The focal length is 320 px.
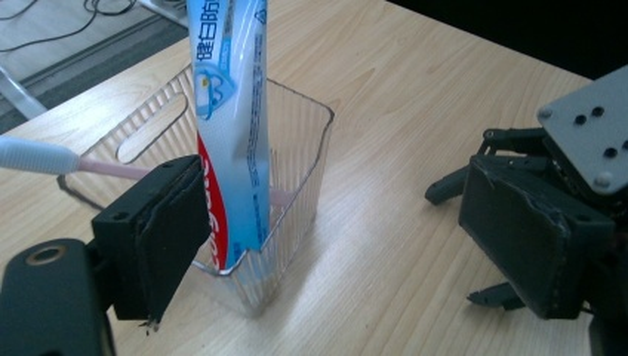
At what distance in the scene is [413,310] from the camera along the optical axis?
223 mm

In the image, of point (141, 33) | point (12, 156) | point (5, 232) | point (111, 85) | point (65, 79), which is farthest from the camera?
point (141, 33)

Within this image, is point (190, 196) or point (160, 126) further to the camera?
point (160, 126)

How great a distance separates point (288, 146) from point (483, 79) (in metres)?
0.274

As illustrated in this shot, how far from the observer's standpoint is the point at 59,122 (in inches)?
12.45

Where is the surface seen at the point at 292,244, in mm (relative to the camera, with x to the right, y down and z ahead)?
(-15, 45, 219)

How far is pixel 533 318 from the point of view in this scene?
222 mm

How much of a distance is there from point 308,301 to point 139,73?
12.34 inches

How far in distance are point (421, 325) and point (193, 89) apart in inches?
8.26

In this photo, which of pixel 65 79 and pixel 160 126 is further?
pixel 65 79

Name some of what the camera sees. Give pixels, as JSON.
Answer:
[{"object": "red band", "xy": [215, 212]}]

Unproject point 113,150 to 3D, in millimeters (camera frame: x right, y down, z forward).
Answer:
(-100, -14, 159)

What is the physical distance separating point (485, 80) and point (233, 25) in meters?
0.318

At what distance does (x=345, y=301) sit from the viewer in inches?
8.87

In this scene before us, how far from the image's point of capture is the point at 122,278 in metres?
0.068

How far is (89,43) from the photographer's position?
4.475 feet

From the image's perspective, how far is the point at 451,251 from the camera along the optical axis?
25.0cm

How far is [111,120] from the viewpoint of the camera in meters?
0.320
